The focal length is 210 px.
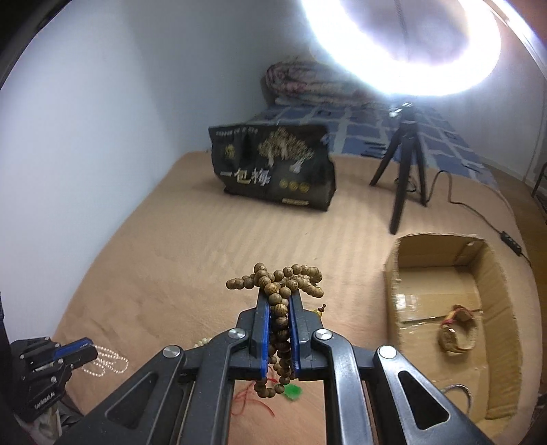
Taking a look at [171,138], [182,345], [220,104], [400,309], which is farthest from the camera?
[220,104]

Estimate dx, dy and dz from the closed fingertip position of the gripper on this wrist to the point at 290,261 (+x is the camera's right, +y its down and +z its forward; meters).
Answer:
(0.022, -0.002, 0.173)

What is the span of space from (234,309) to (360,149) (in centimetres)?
53.0

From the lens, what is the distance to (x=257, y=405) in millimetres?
177

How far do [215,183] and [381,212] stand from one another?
0.371m

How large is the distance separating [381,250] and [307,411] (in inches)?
9.54

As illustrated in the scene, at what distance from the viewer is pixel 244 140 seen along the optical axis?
34.6 centimetres

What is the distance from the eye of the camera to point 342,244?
309 mm

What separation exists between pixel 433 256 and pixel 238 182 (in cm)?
36.7

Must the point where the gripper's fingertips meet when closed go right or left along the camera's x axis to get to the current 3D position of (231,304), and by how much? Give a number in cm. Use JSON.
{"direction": "left", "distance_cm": 6.0}

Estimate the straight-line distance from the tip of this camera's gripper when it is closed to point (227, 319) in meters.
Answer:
0.158

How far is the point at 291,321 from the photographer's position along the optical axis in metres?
0.085

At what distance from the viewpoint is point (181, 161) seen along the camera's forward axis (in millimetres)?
593

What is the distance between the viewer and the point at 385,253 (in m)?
0.282

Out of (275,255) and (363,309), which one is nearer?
(363,309)

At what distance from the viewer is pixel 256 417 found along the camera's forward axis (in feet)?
0.550

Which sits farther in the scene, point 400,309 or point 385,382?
point 400,309

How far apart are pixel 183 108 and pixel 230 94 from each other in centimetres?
28.0

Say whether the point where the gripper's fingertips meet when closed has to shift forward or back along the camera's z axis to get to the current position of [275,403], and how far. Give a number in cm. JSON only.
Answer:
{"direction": "forward", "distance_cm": 4.8}

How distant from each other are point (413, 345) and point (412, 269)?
0.109m

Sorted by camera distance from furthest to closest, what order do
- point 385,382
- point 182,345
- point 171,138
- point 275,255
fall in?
1. point 171,138
2. point 275,255
3. point 182,345
4. point 385,382

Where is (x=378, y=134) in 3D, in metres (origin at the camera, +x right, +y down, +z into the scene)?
(0.361, -0.358, 0.602)

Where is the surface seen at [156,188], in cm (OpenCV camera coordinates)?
(-34.3, -14.2, 52.9)

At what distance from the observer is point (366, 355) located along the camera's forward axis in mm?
65

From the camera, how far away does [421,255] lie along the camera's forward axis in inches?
9.12

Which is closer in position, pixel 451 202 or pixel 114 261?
pixel 451 202

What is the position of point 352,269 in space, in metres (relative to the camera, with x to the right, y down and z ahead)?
(0.107, 0.045, 0.276)
